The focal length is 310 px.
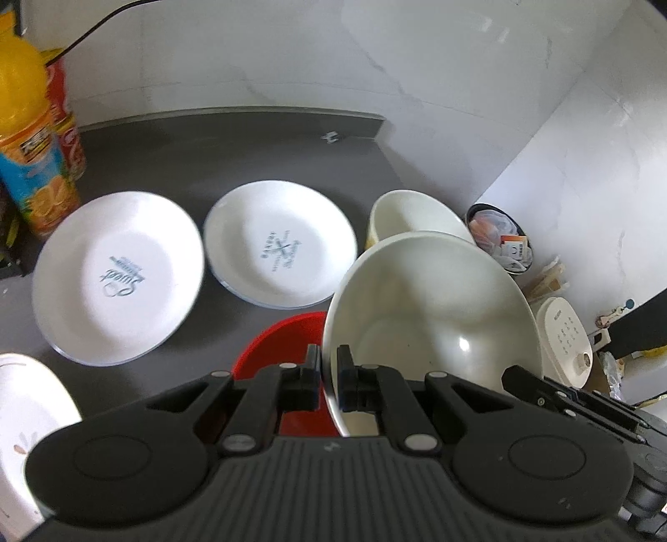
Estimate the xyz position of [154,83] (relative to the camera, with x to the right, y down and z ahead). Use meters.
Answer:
(-0.254, -0.280, 0.331)

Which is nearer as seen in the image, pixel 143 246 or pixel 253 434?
pixel 253 434

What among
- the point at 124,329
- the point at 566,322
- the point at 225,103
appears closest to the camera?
the point at 124,329

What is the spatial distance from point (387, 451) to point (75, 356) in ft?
0.98

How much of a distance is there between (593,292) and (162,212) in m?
1.02

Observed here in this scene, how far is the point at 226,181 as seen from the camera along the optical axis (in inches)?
16.20

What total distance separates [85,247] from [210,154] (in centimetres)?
23.4

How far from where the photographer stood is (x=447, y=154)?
718 mm

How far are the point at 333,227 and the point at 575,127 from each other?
2.678 feet

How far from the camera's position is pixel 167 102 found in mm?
371

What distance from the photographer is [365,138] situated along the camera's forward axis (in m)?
0.57

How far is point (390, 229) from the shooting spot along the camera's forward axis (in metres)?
0.41

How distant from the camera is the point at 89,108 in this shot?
1.002 feet

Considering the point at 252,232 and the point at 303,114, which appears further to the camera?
the point at 303,114

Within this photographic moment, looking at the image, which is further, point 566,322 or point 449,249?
point 566,322

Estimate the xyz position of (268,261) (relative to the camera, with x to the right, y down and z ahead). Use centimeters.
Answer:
(-7.3, -1.9, 36.4)

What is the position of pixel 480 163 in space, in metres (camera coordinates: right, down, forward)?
(0.443, -0.338, 0.800)

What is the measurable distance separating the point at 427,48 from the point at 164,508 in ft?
2.03

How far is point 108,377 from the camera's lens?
0.813ft

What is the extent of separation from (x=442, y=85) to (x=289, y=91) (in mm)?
308

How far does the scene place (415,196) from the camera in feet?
1.32

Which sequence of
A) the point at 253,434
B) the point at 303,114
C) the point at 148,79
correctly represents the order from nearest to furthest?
the point at 253,434, the point at 148,79, the point at 303,114

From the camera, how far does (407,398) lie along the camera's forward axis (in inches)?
3.16
